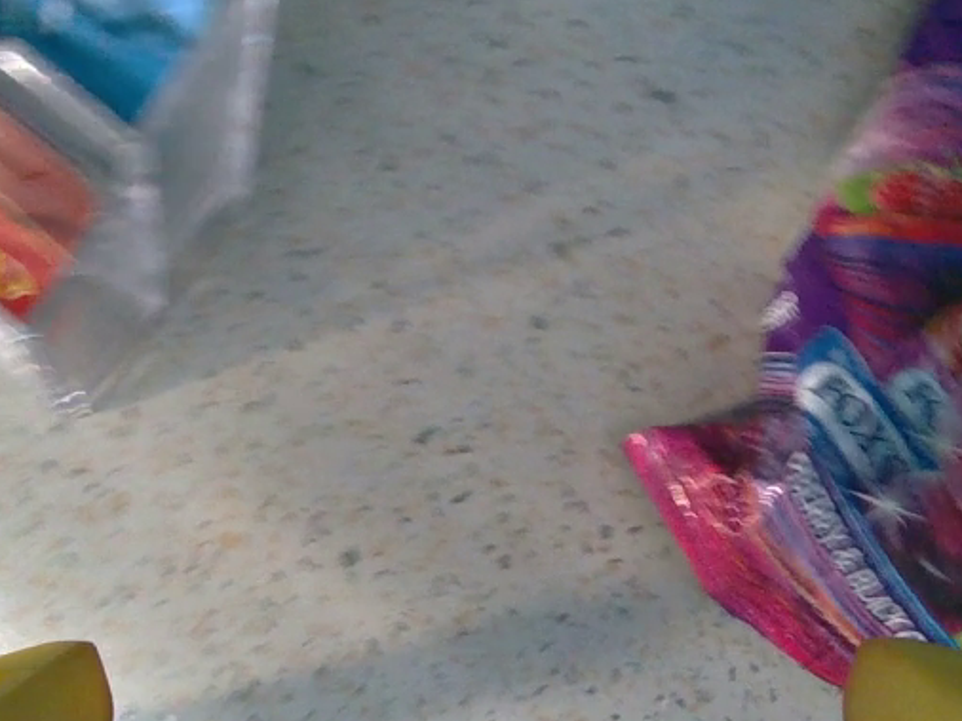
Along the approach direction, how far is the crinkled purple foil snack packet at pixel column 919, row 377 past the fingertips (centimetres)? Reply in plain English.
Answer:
Ignoring sideways offset, the crinkled purple foil snack packet at pixel column 919, row 377 is ahead of the fingertips along the approach axis by 6.0 centimetres.
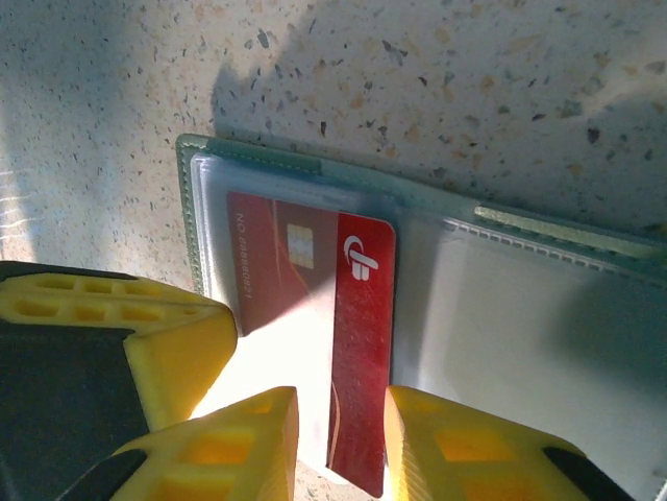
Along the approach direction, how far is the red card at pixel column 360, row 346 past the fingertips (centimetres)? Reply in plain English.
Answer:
Ignoring sideways offset, the red card at pixel column 360, row 346 is ahead of the fingertips along the approach axis by 1.6 centimetres.
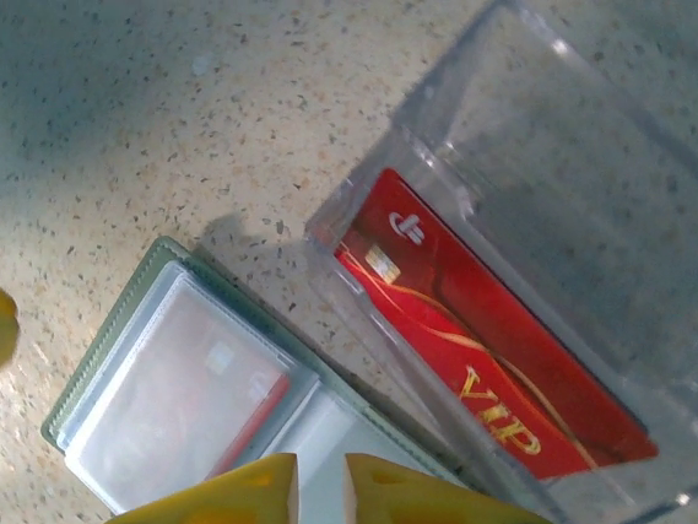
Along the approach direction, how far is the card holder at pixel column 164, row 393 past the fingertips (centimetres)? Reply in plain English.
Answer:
Ignoring sideways offset, the card holder at pixel column 164, row 393 is ahead of the fingertips along the approach axis by 7.6 centimetres.
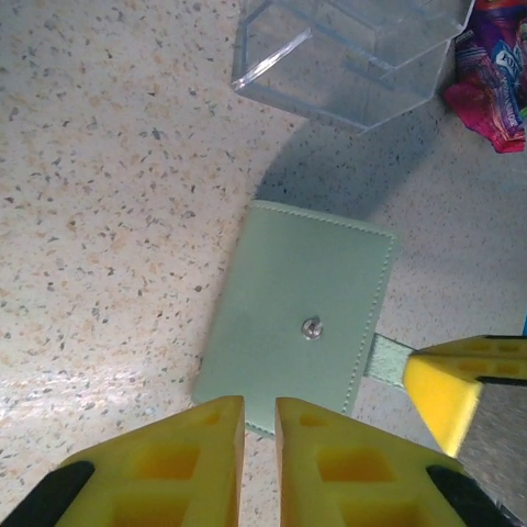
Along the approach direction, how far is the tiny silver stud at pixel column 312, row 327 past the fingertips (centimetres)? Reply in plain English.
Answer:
Ignoring sideways offset, the tiny silver stud at pixel column 312, row 327 is ahead of the fingertips along the approach axis by 9.2 centimetres.
